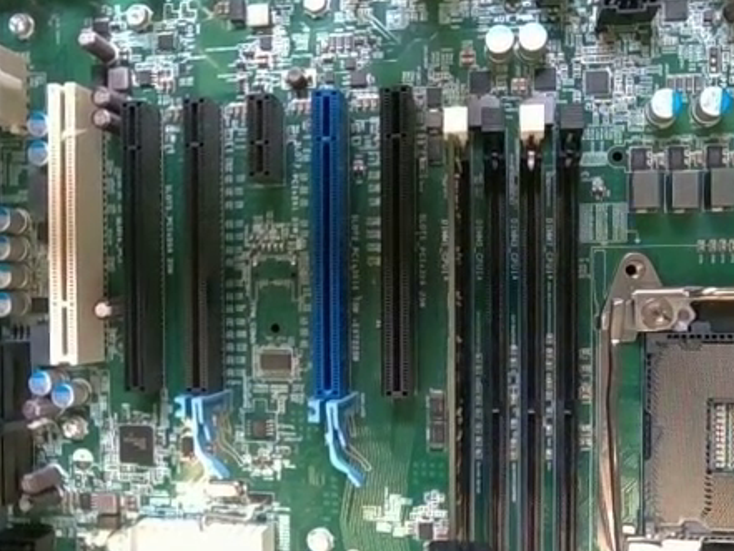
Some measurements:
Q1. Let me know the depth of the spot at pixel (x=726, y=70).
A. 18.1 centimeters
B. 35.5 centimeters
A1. A

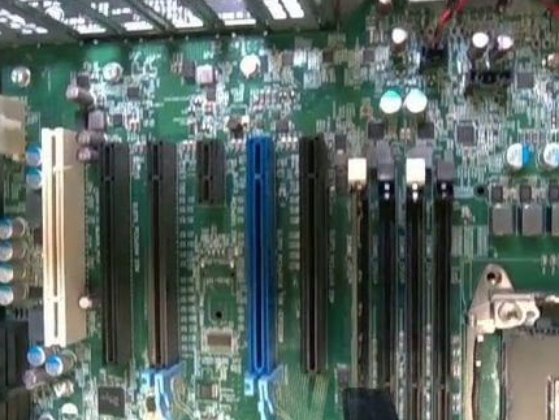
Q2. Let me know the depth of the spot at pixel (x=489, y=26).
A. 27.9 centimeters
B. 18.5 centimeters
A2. B

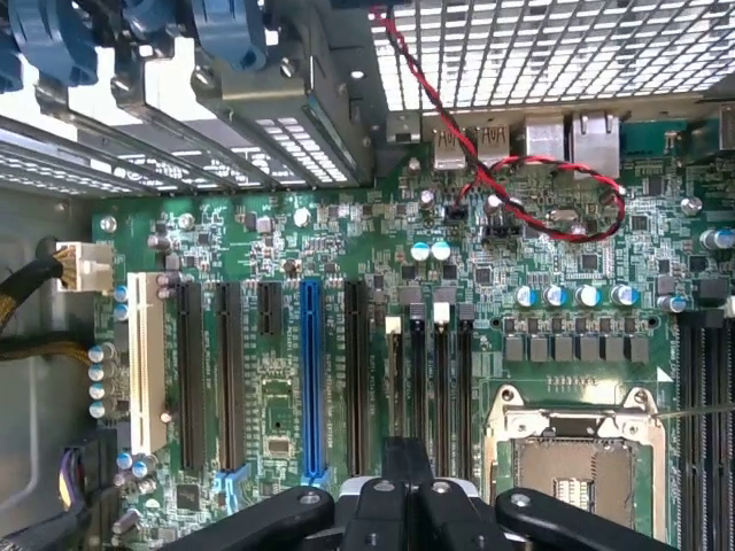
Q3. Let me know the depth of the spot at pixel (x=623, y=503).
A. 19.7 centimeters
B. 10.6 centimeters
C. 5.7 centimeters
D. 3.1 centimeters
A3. A

